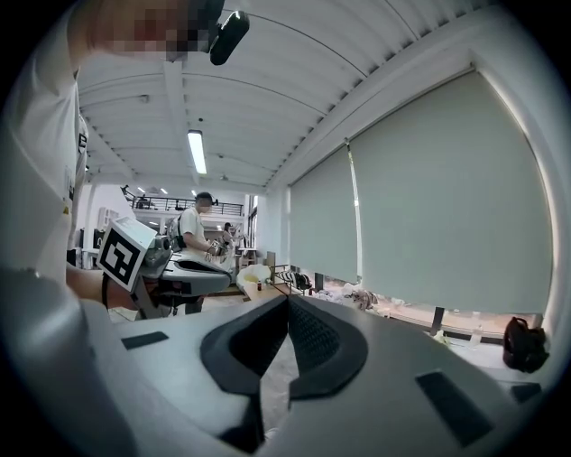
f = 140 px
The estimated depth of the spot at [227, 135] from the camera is 1.87 m.
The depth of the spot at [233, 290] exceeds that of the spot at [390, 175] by 1.86 m.
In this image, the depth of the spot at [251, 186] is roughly 3.79 m.
